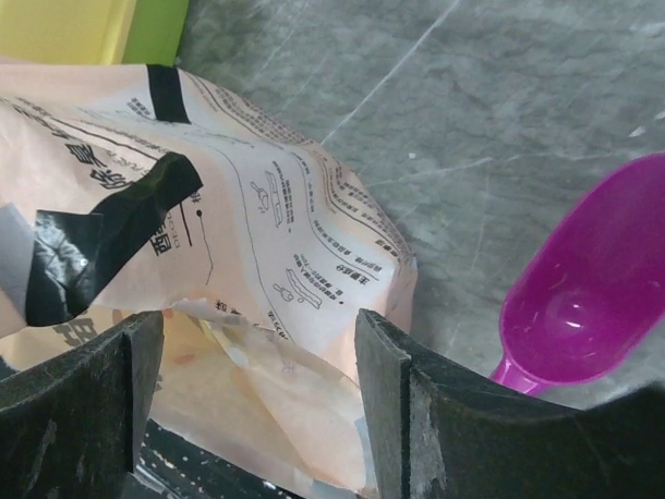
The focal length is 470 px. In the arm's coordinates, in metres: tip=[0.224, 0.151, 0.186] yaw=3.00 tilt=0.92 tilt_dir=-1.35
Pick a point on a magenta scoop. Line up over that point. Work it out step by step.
Magenta scoop: at (623, 258)
Where the gripper would land: (324, 298)
Error right in the image ≈ 0.121 m
Error up in the image ≈ 0.017 m
Image right, in the arm's axes = (cos(yaw), sin(yaw)) = (cos(3.00), sin(3.00)) = (-0.990, 0.141)
Image up, in the arm's axes = (-sin(yaw), cos(yaw)) = (-0.141, -0.990)
Move = error right * image right + error up * image up = 0.121 * (-0.990, 0.141) + 0.017 * (-0.141, -0.990) = (-0.122, 0.000) m
Target = tip + move = (0.224, 0.151) + (-0.122, 0.000) = (0.102, 0.151) m
Length of the move = sqrt((-0.122)^2 + 0.000^2) = 0.122 m
Already lined up (within 0.02 m)? 0.122 >= 0.02, so no
